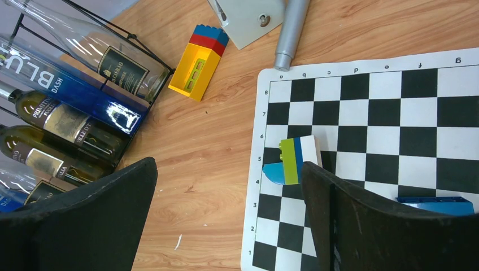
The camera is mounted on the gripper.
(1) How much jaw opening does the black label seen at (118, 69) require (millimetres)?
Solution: 79 mm
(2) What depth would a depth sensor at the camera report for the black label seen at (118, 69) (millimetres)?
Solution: 444 mm
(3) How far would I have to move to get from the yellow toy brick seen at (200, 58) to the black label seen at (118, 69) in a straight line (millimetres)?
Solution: 154 mm
